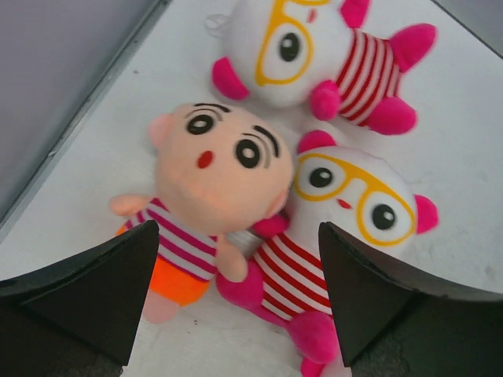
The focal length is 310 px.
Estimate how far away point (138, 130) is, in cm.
29.4
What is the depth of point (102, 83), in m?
0.298
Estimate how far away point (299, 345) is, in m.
0.247
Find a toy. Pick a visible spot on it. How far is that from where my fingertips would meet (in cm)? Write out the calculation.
Where the fingertips would meet: at (239, 227), depth ≈ 14.9 cm
Toy: at (294, 53), depth ≈ 25.6 cm
Forward = object depth - fingertip depth = 25.6 - 14.9 = 10.7 cm
Right of the fingertips ≈ 4.2 cm
Down from the fingertips ≈ -13.3 cm
Distance = √(forward² + right² + down²) = √(10.7² + 4.2² + (-13.3)²) = 17.6 cm
